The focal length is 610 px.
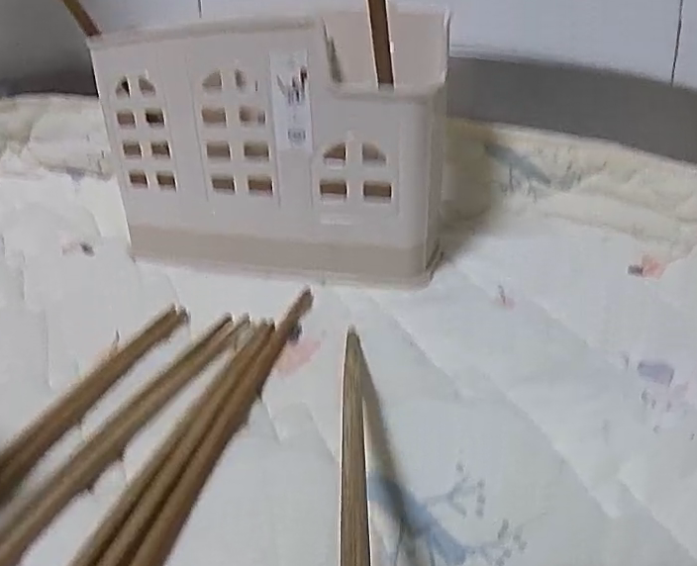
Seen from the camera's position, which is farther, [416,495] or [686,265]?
[686,265]

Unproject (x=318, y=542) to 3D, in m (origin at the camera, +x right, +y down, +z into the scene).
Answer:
(-0.010, 0.083, 0.183)

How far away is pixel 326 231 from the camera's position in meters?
0.322

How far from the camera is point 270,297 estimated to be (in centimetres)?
32.2

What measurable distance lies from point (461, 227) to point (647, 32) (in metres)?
0.190

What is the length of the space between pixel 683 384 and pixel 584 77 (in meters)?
0.205

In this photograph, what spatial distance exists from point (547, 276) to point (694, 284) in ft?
0.320

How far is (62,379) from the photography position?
10.56 inches

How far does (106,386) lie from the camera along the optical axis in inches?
10.15

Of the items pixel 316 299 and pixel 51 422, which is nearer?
pixel 51 422

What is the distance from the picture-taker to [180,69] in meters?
0.297

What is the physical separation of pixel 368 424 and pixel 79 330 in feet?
0.558

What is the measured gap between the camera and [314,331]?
29.1 cm

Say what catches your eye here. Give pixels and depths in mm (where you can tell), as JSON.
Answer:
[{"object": "holder", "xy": [271, 159], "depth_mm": 309}, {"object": "single chopstick", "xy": [355, 525]}]

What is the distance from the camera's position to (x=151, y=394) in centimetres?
24.8

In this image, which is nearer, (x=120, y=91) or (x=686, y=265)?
(x=120, y=91)

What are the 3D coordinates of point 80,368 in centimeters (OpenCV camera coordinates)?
(-13.0, 3.6, 27.5)

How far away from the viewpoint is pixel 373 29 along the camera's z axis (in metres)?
0.259
